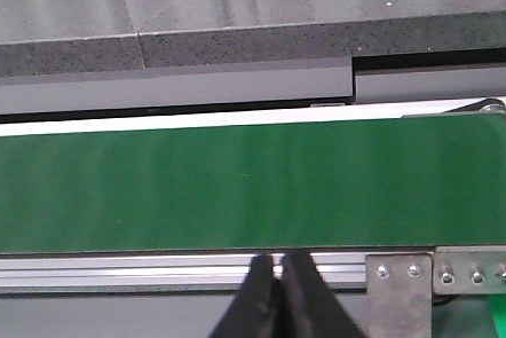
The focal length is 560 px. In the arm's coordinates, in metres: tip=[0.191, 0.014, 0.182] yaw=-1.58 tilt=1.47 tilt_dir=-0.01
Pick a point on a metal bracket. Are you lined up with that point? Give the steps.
Metal bracket: at (400, 297)
Going straight down, the gripper lands: below the image
Gap right in the image ~ 0.053 m
Gap up in the image ~ 0.142 m
Image right, in the arm's axes = (cos(yaw), sin(yaw)) = (cos(-1.58), sin(-1.58)) = (-0.009, -1.000)
Image up, in the arm's axes = (-sin(yaw), cos(yaw)) = (1.000, -0.009)
Move = gap right * image right + gap up * image up = 0.053 * (-0.009, -1.000) + 0.142 * (1.000, -0.009) = (0.142, -0.054) m
Target = tip + move = (0.191, 0.014) + (0.142, -0.054) = (0.333, -0.040) m
Distance to move = sqrt(0.142**2 + (-0.054)**2) = 0.152 m
Lined up (within 0.02 m)? 0.152 >= 0.02, so no
